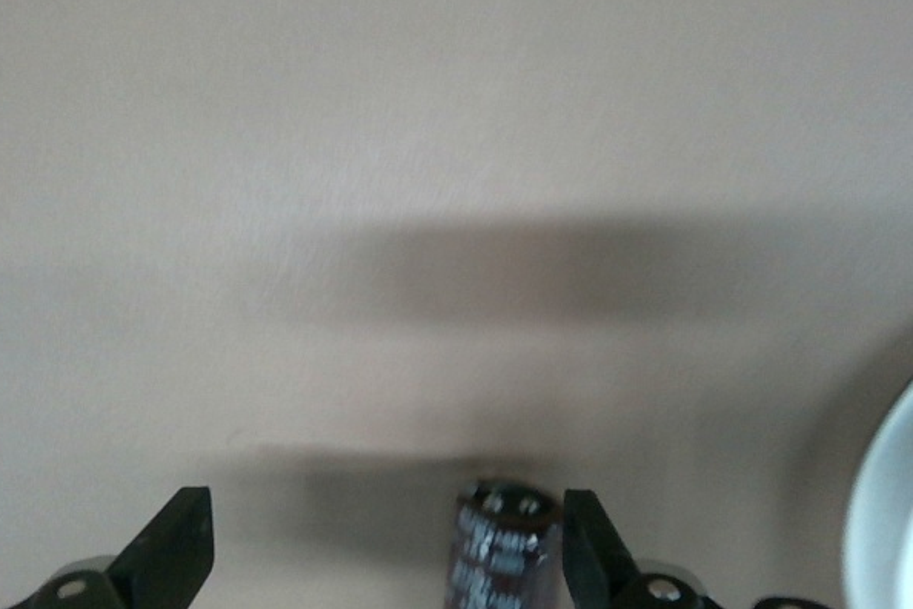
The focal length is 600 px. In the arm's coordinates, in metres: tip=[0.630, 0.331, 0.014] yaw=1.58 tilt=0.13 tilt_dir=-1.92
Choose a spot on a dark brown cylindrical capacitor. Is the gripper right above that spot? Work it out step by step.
Dark brown cylindrical capacitor: pixel (504, 568)
Spot straight below the gripper: (398, 498)
Gap right in the image ≈ 0.031 m
Gap up in the image ≈ -0.005 m
Image right, in the arm's axes = (cos(yaw), sin(yaw)) = (cos(1.58), sin(1.58)) = (-0.009, 1.000)
Image up, in the arm's axes = (-sin(yaw), cos(yaw)) = (-1.000, -0.009)
Move = gap right · image right + gap up · image up = 0.031 · (-0.009, 1.000) + (-0.005) · (-1.000, -0.009) = (0.005, 0.031) m
Goal = tip + move = (0.630, 0.331) + (0.005, 0.031) = (0.635, 0.362) m
Length of the move = √(0.005² + 0.031²) = 0.031 m
Lined up (within 0.02 m)? 0.031 ≥ 0.02, so no
